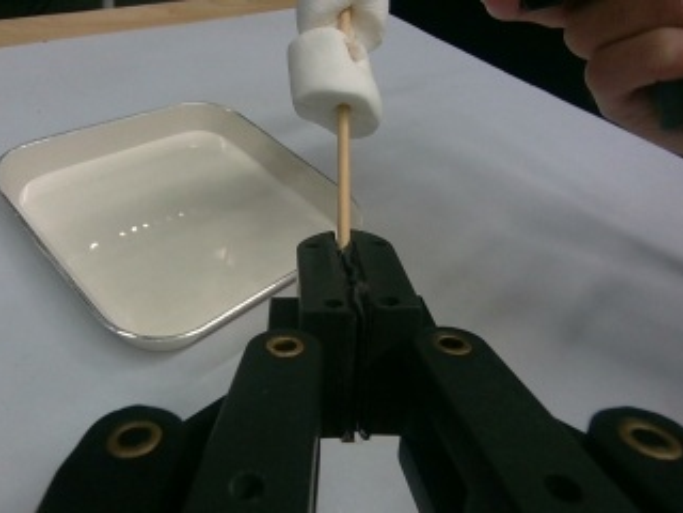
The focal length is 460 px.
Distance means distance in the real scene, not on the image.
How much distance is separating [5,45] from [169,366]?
354 millimetres

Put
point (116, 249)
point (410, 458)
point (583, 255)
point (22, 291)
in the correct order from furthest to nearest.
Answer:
point (583, 255) > point (116, 249) > point (22, 291) > point (410, 458)

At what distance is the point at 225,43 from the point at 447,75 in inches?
8.85

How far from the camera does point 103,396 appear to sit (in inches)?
6.69

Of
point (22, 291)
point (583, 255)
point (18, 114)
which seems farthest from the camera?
point (583, 255)

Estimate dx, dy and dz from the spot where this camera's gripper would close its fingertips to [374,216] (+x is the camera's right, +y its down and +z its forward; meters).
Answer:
(0.021, -0.032, 0.178)

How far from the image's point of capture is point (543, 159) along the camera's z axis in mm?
406

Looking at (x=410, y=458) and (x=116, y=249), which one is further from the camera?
(x=116, y=249)

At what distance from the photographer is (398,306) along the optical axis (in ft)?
0.26

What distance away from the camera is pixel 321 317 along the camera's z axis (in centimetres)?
7.9

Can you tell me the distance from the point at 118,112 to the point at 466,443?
0.32m

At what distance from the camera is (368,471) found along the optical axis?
180mm

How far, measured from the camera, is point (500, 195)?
0.35 metres

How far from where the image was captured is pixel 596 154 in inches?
17.28

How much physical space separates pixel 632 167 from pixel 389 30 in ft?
0.96

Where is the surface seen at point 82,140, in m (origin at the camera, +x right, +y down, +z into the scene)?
(-0.148, -0.066, 0.250)

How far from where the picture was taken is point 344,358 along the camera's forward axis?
79 millimetres

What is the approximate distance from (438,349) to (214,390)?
13.6 centimetres

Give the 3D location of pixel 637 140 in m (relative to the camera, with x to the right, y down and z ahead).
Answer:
(0.291, -0.115, 0.487)

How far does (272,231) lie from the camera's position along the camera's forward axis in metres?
0.26

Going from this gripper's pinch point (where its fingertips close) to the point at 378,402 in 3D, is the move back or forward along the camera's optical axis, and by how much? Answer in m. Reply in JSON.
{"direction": "back", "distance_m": 0.032}

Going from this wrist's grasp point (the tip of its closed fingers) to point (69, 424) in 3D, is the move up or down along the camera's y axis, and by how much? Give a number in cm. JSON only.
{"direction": "down", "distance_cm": 5.4}

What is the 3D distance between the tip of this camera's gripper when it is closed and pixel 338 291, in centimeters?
2.9

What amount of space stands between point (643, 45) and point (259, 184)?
194 millimetres

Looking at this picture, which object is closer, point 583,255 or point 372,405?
point 372,405

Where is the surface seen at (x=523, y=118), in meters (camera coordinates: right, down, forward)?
(0.171, -0.130, 0.456)

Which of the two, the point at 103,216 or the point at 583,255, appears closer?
the point at 103,216
